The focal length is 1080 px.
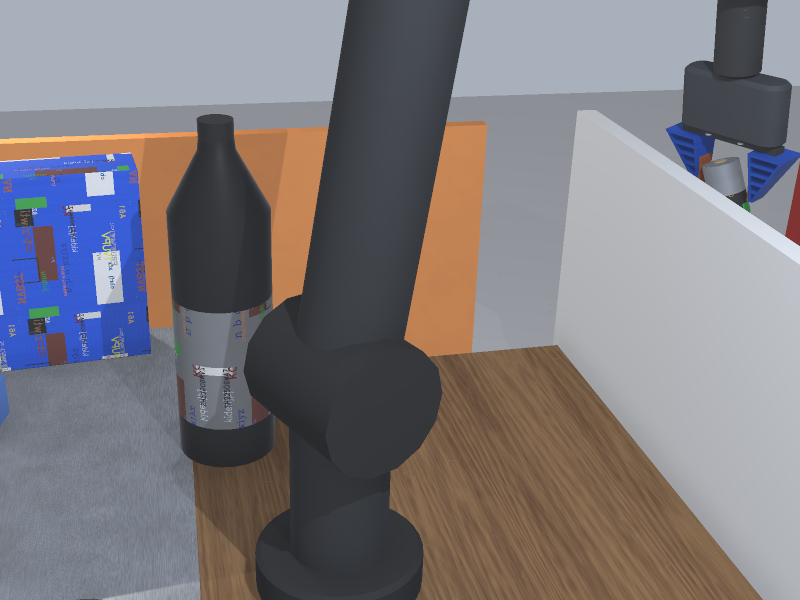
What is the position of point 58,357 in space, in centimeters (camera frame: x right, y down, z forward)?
(-35.9, 6.0, 113.6)

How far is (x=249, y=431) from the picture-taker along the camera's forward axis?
0.973m

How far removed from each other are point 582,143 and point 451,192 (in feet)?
1.305

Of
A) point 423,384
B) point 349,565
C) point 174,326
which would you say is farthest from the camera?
point 174,326

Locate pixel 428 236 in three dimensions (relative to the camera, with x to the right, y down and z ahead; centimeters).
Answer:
(4.0, -8.9, 151.1)

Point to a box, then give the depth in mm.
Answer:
[71, 261], 1098 mm

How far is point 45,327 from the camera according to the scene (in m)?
1.118

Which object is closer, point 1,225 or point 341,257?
point 341,257

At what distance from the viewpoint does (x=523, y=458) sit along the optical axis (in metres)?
1.010

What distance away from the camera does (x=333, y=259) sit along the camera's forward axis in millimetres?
709

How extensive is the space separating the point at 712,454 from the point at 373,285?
36.4 cm

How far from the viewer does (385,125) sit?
0.675 meters

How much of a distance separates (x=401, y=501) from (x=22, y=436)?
1.200 ft

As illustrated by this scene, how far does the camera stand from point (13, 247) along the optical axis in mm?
1072

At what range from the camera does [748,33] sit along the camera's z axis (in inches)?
35.00

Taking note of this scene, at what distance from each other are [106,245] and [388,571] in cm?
49.0

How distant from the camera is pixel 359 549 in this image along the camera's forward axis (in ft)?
2.596

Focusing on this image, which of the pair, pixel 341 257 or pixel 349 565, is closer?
pixel 341 257
